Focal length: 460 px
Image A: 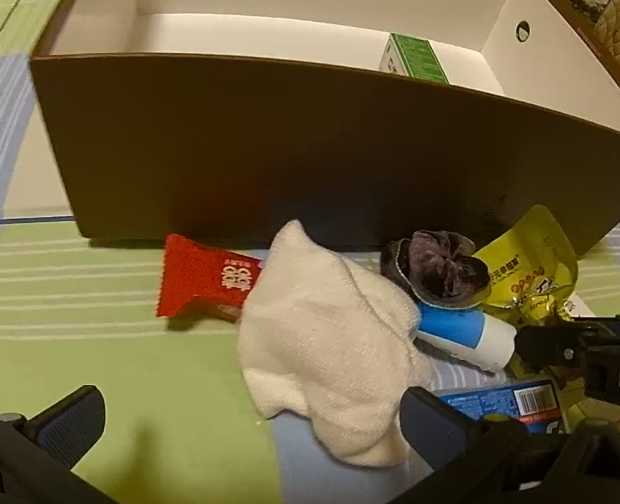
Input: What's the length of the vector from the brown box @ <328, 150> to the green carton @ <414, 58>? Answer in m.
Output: About 0.145 m, straight-line.
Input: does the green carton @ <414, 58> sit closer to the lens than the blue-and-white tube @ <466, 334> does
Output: no
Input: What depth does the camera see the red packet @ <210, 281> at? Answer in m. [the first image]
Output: The depth is 0.211 m.
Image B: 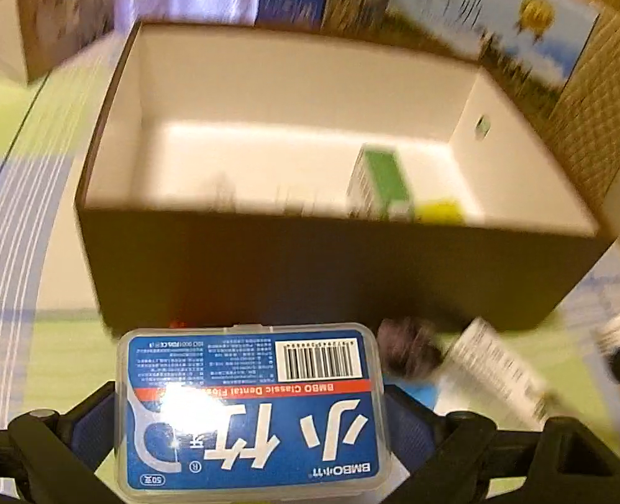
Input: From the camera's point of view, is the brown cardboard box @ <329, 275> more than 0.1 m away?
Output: yes
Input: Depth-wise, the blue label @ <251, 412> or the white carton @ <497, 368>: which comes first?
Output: Going with the blue label.
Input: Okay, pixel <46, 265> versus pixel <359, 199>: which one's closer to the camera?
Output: Going with pixel <46, 265>.
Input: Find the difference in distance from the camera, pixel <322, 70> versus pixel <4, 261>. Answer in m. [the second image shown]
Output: By about 0.120 m.
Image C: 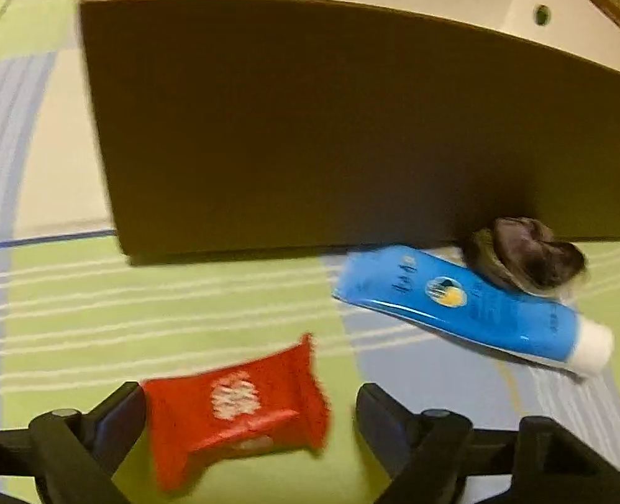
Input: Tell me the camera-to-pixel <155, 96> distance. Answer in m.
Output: Close to 0.128 m.
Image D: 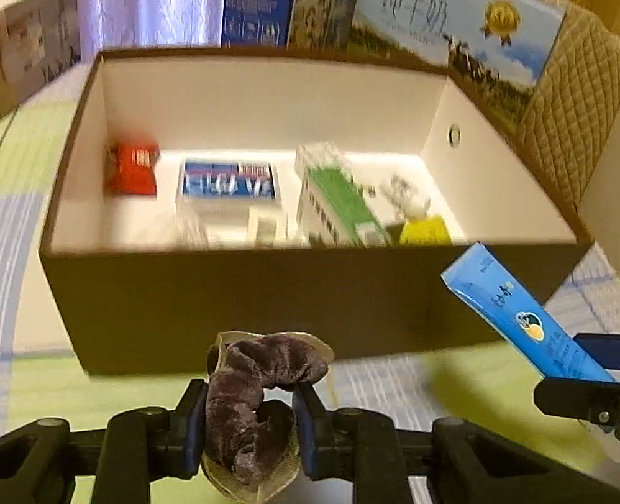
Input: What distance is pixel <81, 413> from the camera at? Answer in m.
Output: 0.251 m from the camera.
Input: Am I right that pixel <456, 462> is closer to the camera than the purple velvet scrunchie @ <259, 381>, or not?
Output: yes
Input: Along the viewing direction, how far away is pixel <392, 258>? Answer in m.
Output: About 0.241 m.
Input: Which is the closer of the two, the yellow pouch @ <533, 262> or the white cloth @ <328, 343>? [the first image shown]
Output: That's the white cloth.
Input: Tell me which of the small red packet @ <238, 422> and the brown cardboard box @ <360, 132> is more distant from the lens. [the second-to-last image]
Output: Probably the brown cardboard box.
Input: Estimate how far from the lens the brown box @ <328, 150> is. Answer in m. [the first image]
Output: The camera is 0.192 m from the brown box @ <328, 150>.
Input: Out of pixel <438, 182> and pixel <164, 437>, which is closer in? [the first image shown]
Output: Pixel <164, 437> is the nearer one.
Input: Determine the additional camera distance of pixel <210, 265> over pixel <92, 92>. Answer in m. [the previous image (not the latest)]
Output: Pixel <210, 265> sits 0.082 m further back.
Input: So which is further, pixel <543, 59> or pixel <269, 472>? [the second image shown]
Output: Pixel <543, 59> sits farther back.
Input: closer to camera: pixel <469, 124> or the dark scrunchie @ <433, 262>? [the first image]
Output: pixel <469, 124>
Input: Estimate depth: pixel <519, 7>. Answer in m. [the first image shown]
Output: The camera is 0.355 m from pixel <519, 7>.
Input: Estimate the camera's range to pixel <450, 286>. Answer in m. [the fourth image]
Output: Its depth is about 0.215 m.
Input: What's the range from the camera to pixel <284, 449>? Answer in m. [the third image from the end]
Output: Pixel <284, 449> sits about 0.120 m away.
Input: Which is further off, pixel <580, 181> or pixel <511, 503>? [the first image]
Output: Pixel <580, 181>, it's more distant.
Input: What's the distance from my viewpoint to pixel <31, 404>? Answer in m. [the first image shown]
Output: Estimated at 0.180 m.
